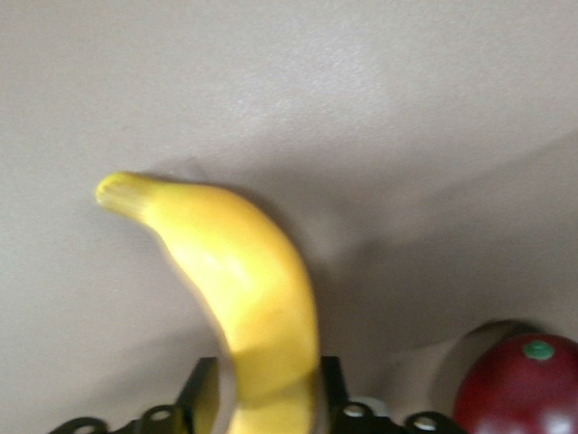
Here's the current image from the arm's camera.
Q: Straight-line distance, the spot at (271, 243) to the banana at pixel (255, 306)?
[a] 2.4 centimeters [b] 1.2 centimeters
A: a
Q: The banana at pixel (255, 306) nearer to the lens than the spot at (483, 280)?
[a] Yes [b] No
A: a
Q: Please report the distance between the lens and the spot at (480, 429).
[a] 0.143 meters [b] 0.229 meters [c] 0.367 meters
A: a
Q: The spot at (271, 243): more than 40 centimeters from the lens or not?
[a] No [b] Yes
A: a
